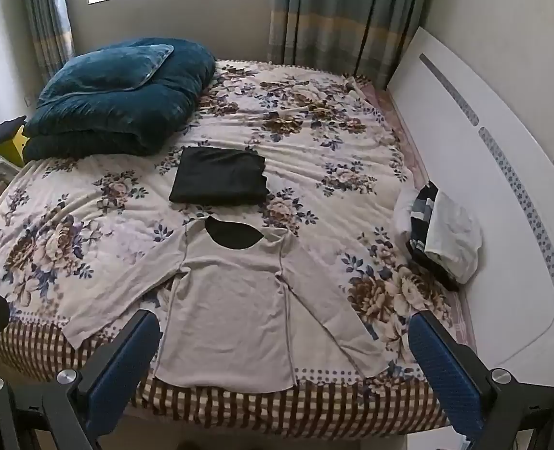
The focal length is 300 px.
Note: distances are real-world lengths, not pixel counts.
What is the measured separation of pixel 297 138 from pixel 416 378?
3.176 feet

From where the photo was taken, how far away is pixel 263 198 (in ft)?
3.207

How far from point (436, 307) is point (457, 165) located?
56.0cm

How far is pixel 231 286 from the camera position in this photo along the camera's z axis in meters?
0.778

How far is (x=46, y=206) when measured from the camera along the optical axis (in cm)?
86.8

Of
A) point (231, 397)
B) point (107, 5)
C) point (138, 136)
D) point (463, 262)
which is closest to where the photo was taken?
point (231, 397)

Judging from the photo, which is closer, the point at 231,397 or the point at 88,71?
the point at 231,397

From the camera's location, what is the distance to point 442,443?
1.799 ft

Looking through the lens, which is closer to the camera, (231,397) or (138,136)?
(231,397)

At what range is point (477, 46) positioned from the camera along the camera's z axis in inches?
34.79

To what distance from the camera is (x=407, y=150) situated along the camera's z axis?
1243 millimetres

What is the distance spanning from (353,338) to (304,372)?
0.157 m

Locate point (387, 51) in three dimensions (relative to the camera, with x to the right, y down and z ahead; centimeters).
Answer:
(69.0, -110.0, 154.7)

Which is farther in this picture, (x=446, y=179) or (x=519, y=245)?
(x=446, y=179)

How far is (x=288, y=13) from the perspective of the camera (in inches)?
56.95

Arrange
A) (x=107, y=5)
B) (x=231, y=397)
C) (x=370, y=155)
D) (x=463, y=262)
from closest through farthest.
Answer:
(x=231, y=397) → (x=463, y=262) → (x=370, y=155) → (x=107, y=5)

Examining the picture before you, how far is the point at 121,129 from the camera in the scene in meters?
0.945

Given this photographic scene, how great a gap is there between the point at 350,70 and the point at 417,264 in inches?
55.86

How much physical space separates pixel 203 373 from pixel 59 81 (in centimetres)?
144.8

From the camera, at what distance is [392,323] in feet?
2.455

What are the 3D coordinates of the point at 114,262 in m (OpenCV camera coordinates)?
(-0.480, 0.109, 0.779)

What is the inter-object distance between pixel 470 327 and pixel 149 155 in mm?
1293

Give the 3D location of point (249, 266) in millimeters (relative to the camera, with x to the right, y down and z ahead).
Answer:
(-77, 116, 821)
